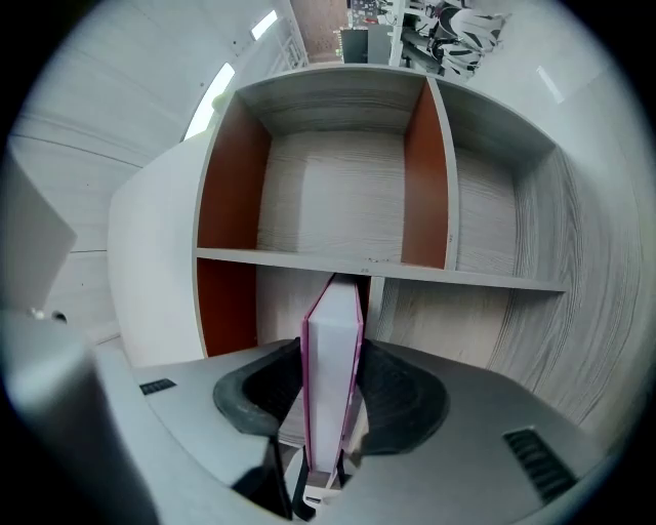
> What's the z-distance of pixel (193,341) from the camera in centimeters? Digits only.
31.5
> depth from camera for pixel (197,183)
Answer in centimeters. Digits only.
28.1
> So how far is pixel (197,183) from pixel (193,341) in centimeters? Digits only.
41.5
